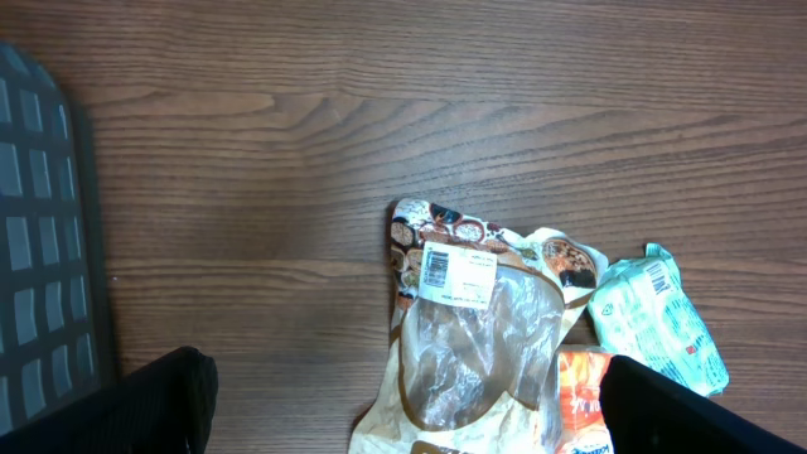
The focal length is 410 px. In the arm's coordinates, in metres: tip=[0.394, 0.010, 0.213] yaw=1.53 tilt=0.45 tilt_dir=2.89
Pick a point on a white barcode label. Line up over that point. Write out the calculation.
White barcode label: at (458, 269)
Going straight down, the gripper lands at: (375, 268)
Error right in the picture ≈ 0.053 m
Error up in the picture ≈ 0.004 m
Picture right, in the arm's axes = (cos(yaw), sin(yaw)) = (cos(1.53), sin(1.53)) = (0.041, 0.999)
Picture up, in the arm's axes = (-sin(yaw), cos(yaw)) = (-0.999, 0.041)
Move = error right * picture right + error up * picture up = 0.053 * (0.041, 0.999) + 0.004 * (-0.999, 0.041) = (-0.002, 0.053) m
Target = tip + move = (0.394, 0.010) + (-0.002, 0.053) = (0.392, 0.063) m
Distance to move = sqrt((-0.002)^2 + 0.053^2) = 0.053 m
Already lined up (within 0.02 m)? 0.053 >= 0.02, so no
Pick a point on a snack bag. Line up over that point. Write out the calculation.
Snack bag: at (648, 323)
Going straight down, the gripper lands at: (375, 268)
Error right in the picture ≈ 0.210 m
Error up in the picture ≈ -0.042 m
Picture right, in the arm's axes = (cos(yaw), sin(yaw)) = (cos(1.53), sin(1.53)) = (0.041, 0.999)
Picture up, in the arm's axes = (-sin(yaw), cos(yaw)) = (-0.999, 0.041)
Move = error right * picture right + error up * picture up = 0.210 * (0.041, 0.999) + (-0.042) * (-0.999, 0.041) = (0.051, 0.208) m
Target = tip + move = (0.394, 0.010) + (0.051, 0.208) = (0.445, 0.218) m
Distance to move = sqrt(0.051^2 + 0.208^2) = 0.214 m
Already lined up (within 0.02 m)? 0.214 >= 0.02, so no
